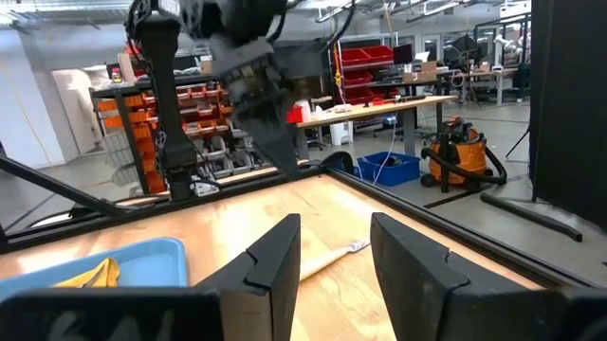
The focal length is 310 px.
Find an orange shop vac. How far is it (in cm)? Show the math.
Pixel: (456, 152)
Edges: (461, 119), (464, 185)
Size in pixels = sqrt((464 - 461)^2 + (185 - 119)^2) = 66 px
Real size ≈ 53.9 cm
Distance from the camera = focal length * real size / size in pixels = 310 * 53.9 / 66 = 253.2 cm
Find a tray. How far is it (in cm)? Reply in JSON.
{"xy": [150, 260], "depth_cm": 50.2}
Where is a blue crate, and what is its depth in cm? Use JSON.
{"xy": [396, 174], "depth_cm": 288.8}
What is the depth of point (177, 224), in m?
0.636
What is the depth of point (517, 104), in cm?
515.2
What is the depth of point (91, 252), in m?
0.560
